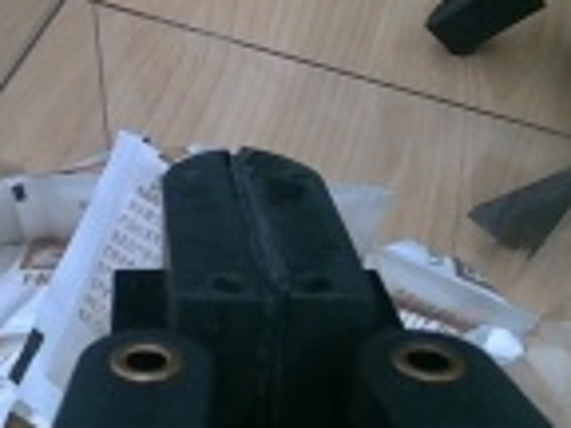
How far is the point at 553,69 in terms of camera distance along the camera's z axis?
1.213ft

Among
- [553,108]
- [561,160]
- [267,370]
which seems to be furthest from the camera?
[553,108]

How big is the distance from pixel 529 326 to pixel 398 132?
5.6cm

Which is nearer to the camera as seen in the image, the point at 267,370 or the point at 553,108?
the point at 267,370

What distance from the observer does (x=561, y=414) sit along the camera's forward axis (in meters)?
0.202

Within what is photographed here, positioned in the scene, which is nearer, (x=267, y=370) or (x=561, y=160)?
(x=267, y=370)

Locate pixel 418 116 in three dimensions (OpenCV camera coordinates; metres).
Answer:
(0.031, -0.024, 0.217)

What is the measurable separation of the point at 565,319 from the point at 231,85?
9.7 centimetres

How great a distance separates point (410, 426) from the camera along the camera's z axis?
0.067m

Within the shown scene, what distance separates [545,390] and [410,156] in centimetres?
6.4

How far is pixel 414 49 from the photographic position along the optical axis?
0.368m

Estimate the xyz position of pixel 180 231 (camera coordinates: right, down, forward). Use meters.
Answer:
(-0.011, 0.002, 0.092)

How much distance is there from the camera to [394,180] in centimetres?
23.9

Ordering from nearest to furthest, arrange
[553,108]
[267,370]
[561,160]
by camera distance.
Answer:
[267,370] → [561,160] → [553,108]

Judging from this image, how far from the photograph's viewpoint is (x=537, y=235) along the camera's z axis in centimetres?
23.8

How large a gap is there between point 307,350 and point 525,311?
5.69 inches

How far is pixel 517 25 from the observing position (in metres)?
0.384

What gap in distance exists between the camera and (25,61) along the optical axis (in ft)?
0.644

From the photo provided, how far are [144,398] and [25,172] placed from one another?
0.545 ft

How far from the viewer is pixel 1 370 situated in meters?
0.201

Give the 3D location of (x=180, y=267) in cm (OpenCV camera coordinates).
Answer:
(-1.1, 0.5, 8.5)
